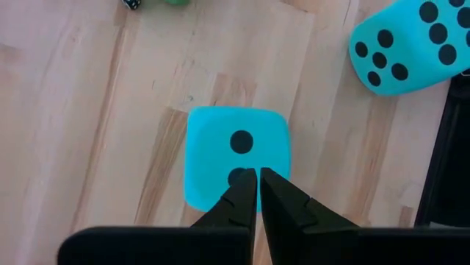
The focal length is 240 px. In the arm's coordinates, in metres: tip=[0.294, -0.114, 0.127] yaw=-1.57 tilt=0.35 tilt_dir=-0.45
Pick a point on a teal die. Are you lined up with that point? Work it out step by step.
Teal die: at (237, 138)
Spot straight below the gripper: (238, 158)
Gap right in the image ≈ 0.000 m
Gap up in the image ≈ 0.014 m
Image right, in the arm's axes = (cos(yaw), sin(yaw)) = (cos(-1.57), sin(-1.57)) = (0.001, -1.000)
Image up, in the arm's axes = (-sin(yaw), cos(yaw)) = (1.000, 0.001)
Move = gap right × image right + gap up × image up = 0.000 × (0.001, -1.000) + 0.014 × (1.000, 0.001) = (0.014, 0.000) m
New position = tip + move = (0.294, -0.114) + (0.014, 0.000) = (0.308, -0.114) m
Distance to move = √(0.014² + 0.000²) = 0.014 m
Lined up (within 0.02 m)? 0.014 < 0.02, so yes
